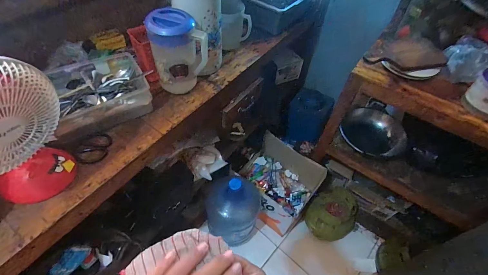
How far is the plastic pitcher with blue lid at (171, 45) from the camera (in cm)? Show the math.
Opposite edges: (164, 7), (187, 93)
Physical span ≈ 26.6 cm
Span in the image = √((187 − 164)² + (93 − 7)²) = 89 px
Focal length ≈ 260 px
Distance from the camera = focal length × physical span ÷ span in the image = 260 × 26.6 ÷ 89 = 77.7 cm
